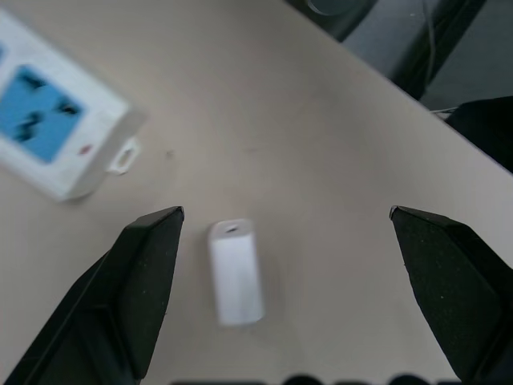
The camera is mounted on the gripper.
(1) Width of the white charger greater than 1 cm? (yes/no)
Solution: Yes.
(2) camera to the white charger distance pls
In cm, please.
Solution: 16.6
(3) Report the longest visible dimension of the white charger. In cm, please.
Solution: 5.7
